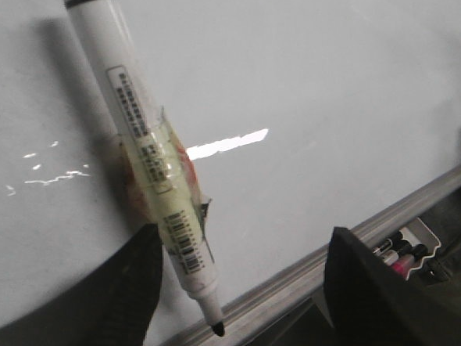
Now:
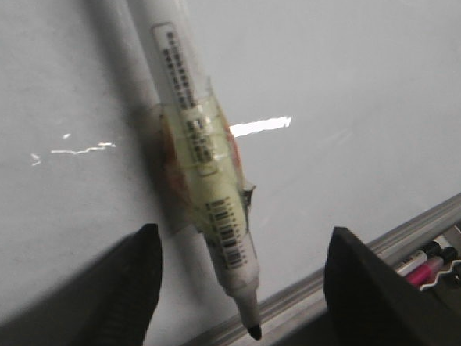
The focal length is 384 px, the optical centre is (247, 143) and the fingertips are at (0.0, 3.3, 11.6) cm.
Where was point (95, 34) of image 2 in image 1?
[59, 77]
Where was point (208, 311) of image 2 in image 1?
[177, 315]
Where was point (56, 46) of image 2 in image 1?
[25, 90]
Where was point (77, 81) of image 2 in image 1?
[45, 119]
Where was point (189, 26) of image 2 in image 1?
[139, 66]
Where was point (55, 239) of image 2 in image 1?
[31, 259]
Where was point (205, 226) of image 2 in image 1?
[165, 237]
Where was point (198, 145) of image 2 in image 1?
[152, 167]
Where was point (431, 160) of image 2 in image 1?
[384, 163]
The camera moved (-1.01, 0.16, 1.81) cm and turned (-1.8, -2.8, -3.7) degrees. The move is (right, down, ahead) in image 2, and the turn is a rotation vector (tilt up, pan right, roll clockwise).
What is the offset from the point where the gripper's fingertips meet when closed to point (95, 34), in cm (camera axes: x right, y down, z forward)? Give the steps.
Match in image 1: (59, 77)
Lens distortion: small
Corrected for the turn = (59, 77) rotated by (1.8, 2.8, 3.7) degrees = (86, 55)
Parallax in y = 55 − 34 = 21 px
Pixels from centre = 55 − 143 = -88 px
Depth = (focal length × move down − pixels from centre × move ahead) ÷ parallax = (384 × 0.16 − (-88) × 1.81) ÷ 21 = (61.44 − (-159.28)) ÷ 21 = 220.72 ÷ 21 = 10.5 cm
Right of the camera = (x − centre x) × depth ÷ focal length = (95 − 247) × 10.5 ÷ 384 = -4.2 cm
Down from the camera = (y − centre y) × depth ÷ focal length = (34 − 143) × 10.5 ÷ 384 = -3.0 cm
From the fingertips = (right, down, depth) − fingertips = (-4.2, -3.0, 10.5) − (0.0, 3.3, 11.6) = (-4.2, -6.3, -1.1) cm
Between the fingers? no
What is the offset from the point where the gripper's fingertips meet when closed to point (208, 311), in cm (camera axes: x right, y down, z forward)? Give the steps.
Match in image 1: (177, 315)
Lens distortion: small
Corrected for the turn = (177, 315) rotated by (1.8, 2.8, 3.7) degrees = (187, 295)
Parallax in x = 187 − 208 = -21 px
Pixels from centre = 187 − 247 = -60 px
Depth = (focal length × move right − pixels from centre × move ahead) ÷ parallax = (384 × (-1.01) − (-60) × 1.81) ÷ (-21) = (-387.84 − (-108.6)) ÷ (-21) = -279.24 ÷ (-21) = 13.3 cm
Right of the camera = (x − centre x) × depth ÷ focal length = (208 − 247) × 13.3 ÷ 384 = -1.4 cm
Down from the camera = (y − centre y) × depth ÷ focal length = (311 − 143) × 13.3 ÷ 384 = 5.8 cm
From the fingertips = (right, down, depth) − fingertips = (-1.4, 5.8, 13.3) − (0.0, 3.3, 11.6) = (-1.4, 2.5, 1.7) cm
Between the fingers? no
